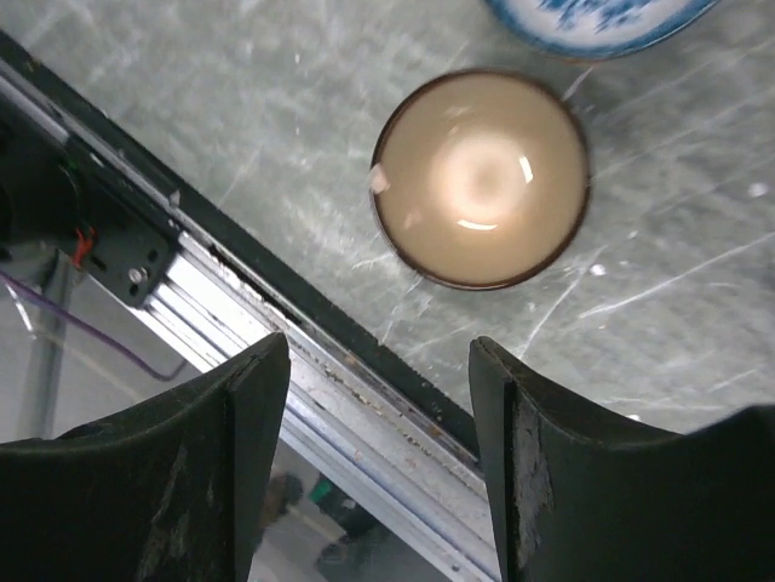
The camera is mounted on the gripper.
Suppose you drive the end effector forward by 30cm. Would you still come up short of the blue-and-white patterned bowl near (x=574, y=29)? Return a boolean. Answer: false
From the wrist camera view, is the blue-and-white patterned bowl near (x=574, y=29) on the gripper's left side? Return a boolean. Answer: false
